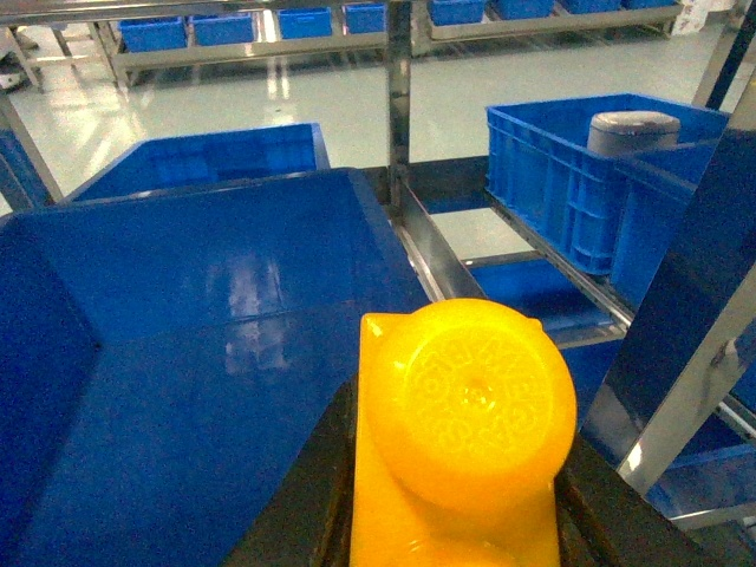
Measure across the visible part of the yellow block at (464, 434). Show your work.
Actual span ≈ 3.1 cm
Opposite edges: (357, 430), (572, 439)
Apparent span = sqrt((572 - 357)^2 + (439 - 430)^2) = 215 px
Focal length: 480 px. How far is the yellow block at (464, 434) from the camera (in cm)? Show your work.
Depth = focal length * actual span / apparent span = 480 * 3.1 / 215 = 6.9 cm
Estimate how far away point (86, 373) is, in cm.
51.1
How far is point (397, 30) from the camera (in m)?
0.811
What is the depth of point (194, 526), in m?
0.376
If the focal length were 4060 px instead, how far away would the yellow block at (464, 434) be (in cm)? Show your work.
Depth = focal length * actual span / apparent span = 4060 * 3.1 / 215 = 58.5 cm
